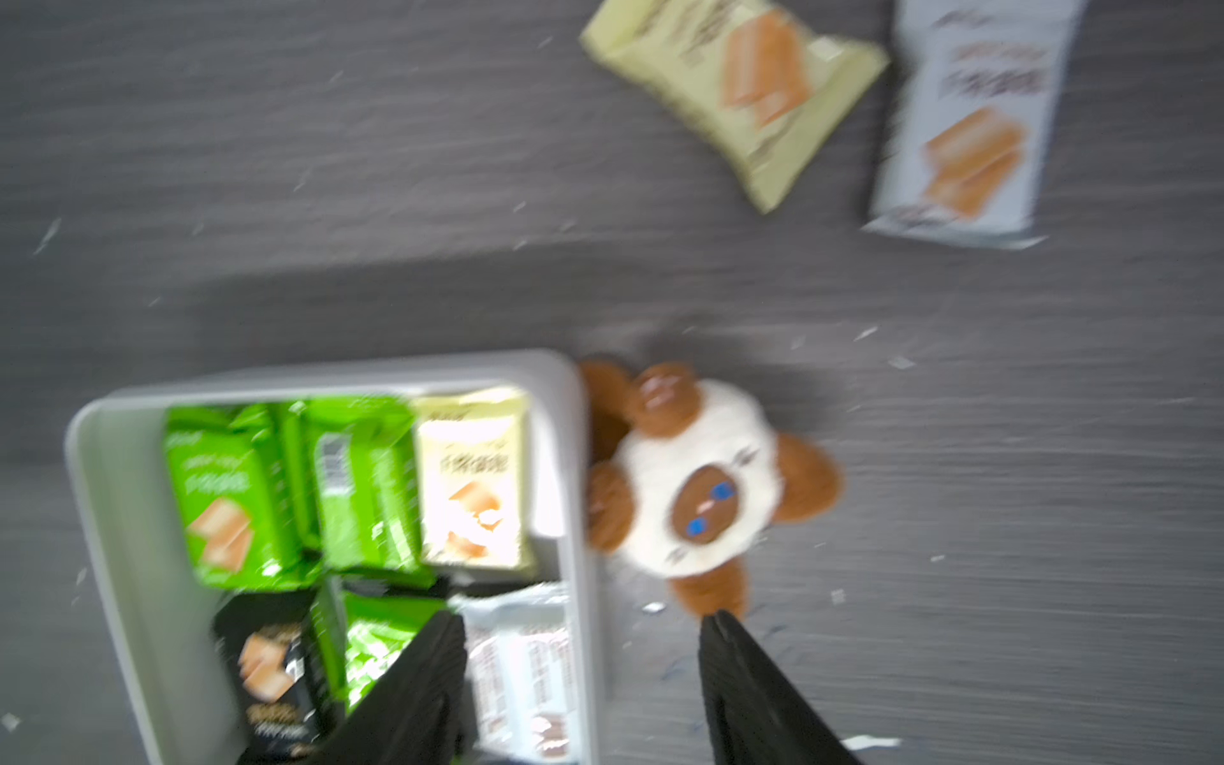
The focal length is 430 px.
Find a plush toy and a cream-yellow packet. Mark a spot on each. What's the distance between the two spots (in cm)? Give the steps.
Plush toy: pixel (699, 473), depth ≈ 15.1 cm
Cream-yellow packet: pixel (758, 83), depth ≈ 14.7 cm
Difference across the image ≈ 12.7 cm
Depth difference = 15.1 - 14.7 = 0.4 cm
Straight-line distance = sqrt(difference across the image^2 + depth difference^2) = sqrt(12.7^2 + 0.4^2) = 12.7 cm
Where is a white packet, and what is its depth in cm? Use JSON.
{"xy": [979, 51], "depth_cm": 14.0}
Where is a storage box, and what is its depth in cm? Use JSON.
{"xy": [159, 607], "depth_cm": 17.6}
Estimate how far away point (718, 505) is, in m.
0.152
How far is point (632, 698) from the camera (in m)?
0.212
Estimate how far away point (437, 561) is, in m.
0.192
